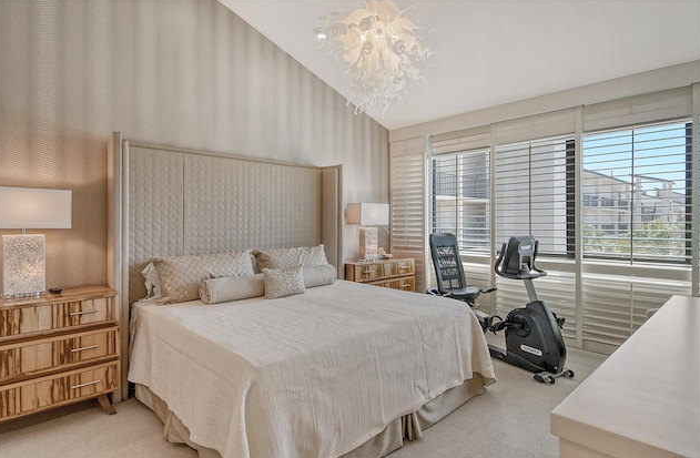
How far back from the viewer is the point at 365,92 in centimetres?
252

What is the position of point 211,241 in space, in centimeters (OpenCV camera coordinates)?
(-133, 12, 358)

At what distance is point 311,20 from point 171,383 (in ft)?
11.3

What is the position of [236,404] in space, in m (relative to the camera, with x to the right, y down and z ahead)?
(-0.49, 0.75, 1.60)

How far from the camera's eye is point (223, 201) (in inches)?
145

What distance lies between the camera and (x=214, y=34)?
3725 millimetres

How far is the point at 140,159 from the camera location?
124 inches

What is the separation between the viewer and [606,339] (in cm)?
372

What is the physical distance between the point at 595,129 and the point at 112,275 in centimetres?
461

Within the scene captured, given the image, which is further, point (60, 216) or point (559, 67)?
point (559, 67)

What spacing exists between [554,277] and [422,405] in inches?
101

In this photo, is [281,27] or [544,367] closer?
[544,367]

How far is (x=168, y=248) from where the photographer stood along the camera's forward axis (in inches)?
130

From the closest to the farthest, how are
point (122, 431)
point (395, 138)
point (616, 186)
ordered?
point (122, 431), point (616, 186), point (395, 138)

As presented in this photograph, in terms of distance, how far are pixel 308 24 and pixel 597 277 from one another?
3896 millimetres

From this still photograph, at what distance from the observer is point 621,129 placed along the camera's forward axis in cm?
364

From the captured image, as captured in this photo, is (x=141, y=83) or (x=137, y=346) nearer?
(x=137, y=346)

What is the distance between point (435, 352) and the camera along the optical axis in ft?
8.11

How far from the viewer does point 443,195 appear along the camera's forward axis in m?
5.18

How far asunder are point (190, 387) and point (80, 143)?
88.1 inches

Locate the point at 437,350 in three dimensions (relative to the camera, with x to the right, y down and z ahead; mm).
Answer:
(582, 811, 2490)

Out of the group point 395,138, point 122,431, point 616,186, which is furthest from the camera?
point 395,138

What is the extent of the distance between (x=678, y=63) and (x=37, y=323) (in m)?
5.32
